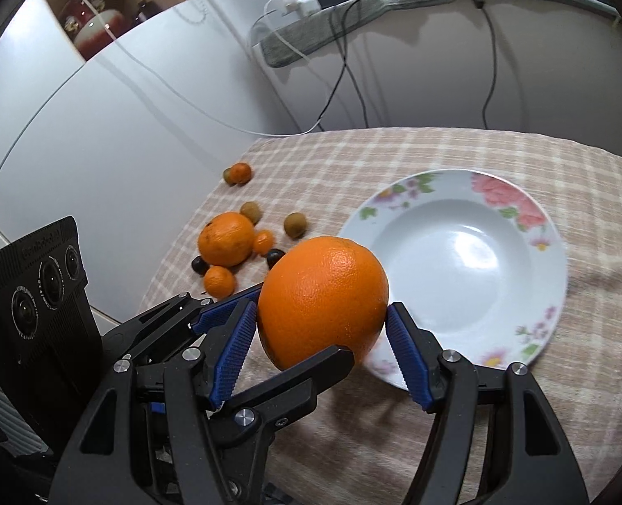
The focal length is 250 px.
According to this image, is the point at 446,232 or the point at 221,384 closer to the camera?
the point at 221,384

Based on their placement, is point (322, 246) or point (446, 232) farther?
point (446, 232)

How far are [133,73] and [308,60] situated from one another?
35.2cm

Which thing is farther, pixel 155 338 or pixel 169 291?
pixel 169 291

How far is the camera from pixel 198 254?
361 millimetres

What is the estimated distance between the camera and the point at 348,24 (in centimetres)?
29.4

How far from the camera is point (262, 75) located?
489 millimetres

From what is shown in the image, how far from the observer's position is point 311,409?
0.258ft

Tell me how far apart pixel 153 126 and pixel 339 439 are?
517mm

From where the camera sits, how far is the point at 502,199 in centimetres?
15.3

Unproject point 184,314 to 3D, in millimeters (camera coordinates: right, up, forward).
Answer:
(-75, -37, 133)

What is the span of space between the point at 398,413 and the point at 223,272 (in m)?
0.223

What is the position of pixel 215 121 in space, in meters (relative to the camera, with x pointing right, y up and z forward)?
(-0.201, 0.269, 0.446)

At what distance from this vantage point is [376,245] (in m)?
0.203

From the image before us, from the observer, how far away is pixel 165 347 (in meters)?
0.118

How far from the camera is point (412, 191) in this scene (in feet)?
0.667

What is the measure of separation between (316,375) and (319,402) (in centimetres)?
10.3
